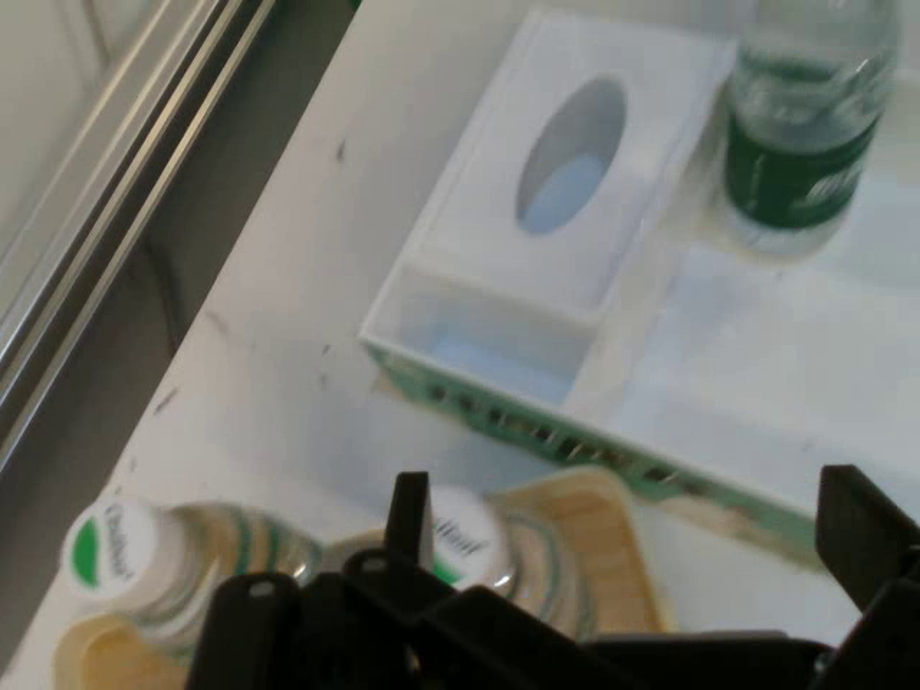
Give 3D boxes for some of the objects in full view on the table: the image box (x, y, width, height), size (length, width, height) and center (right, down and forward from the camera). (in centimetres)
white tissue box organizer: [361, 10, 453, 551]; [20.4, 20.2, 8.1]; [9.2, -3.8, 41.6] cm

